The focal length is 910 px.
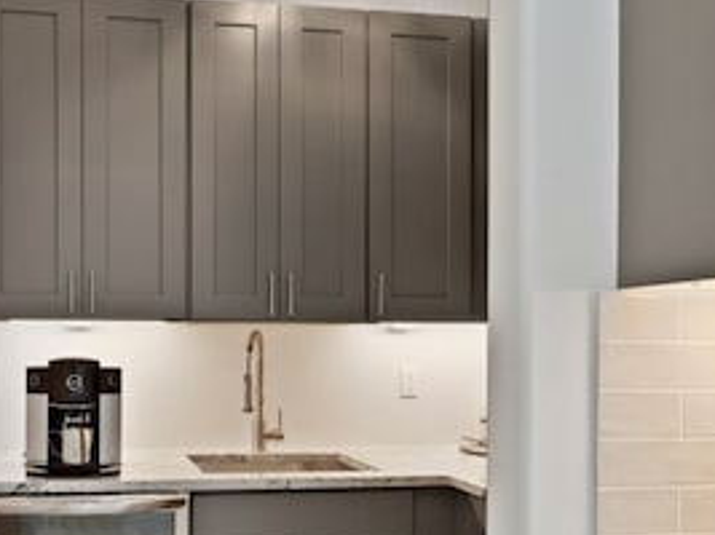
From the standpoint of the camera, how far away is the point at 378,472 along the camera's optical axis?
120 inches

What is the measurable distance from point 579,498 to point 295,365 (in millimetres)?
2109

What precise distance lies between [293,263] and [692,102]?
1.93m

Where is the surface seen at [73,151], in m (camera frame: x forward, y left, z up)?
(2.97, 0.95, 0.39)

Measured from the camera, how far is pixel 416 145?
11.1 ft

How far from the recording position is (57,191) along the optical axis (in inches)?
116

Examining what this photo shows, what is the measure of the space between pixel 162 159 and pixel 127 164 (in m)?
0.12

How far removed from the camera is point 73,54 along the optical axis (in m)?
2.99

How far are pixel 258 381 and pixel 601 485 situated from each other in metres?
2.11

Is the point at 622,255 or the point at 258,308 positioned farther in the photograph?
the point at 258,308

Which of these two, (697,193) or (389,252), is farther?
(389,252)

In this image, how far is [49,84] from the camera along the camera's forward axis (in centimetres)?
296

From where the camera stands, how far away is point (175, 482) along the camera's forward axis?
268 cm

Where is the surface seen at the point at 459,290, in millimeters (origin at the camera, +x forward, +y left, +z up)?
(3398, -349, -90)

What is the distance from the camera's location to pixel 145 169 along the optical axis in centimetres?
305

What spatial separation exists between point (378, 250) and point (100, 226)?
99cm

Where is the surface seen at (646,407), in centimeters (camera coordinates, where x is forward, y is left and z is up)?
(150, -44, -22)

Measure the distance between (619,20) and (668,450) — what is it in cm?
68

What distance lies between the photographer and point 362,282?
328cm

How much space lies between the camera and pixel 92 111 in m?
3.00

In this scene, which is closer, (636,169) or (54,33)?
(636,169)
